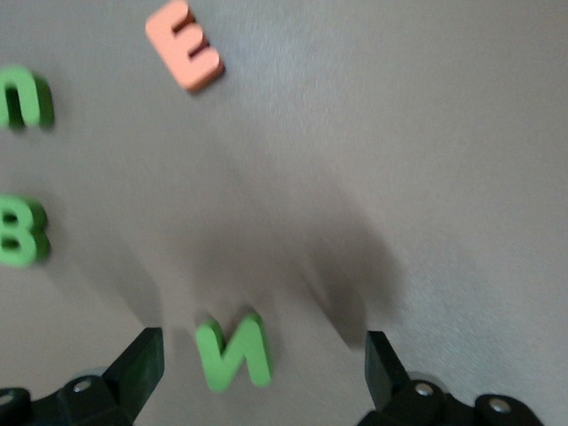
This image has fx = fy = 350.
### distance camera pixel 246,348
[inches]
about 6.0 in

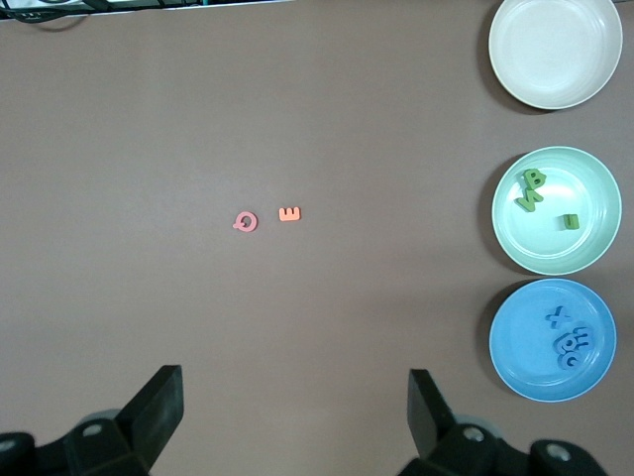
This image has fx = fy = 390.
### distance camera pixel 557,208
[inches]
about 24.0 in

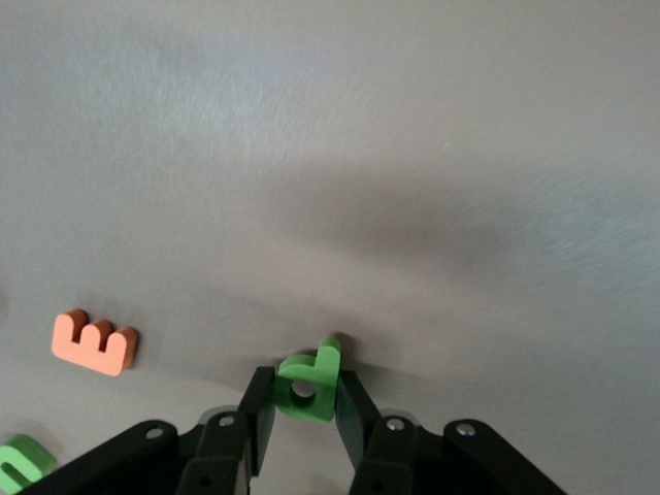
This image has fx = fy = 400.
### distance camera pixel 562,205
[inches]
about 5.4 in

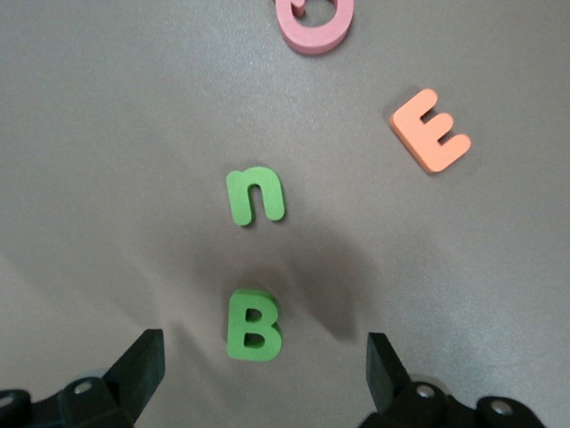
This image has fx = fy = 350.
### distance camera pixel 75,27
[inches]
about 6.1 in

